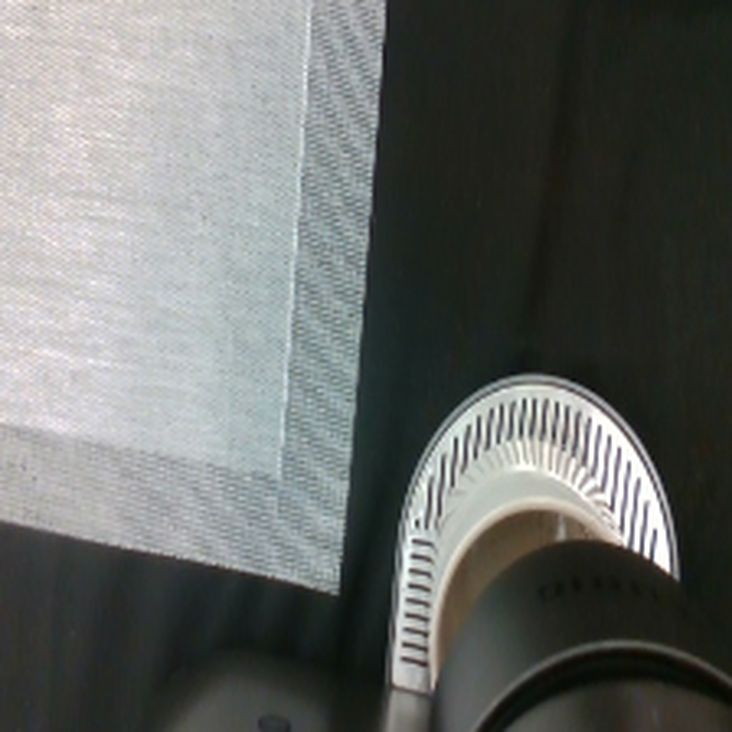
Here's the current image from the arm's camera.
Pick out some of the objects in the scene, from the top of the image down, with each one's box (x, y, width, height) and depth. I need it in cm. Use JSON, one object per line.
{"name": "silver woven placemat", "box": [0, 0, 382, 591], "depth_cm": 47.1}
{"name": "white slotted round object", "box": [389, 376, 291, 317], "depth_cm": 42.7}
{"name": "black cylindrical object", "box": [431, 542, 301, 190], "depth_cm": 20.2}

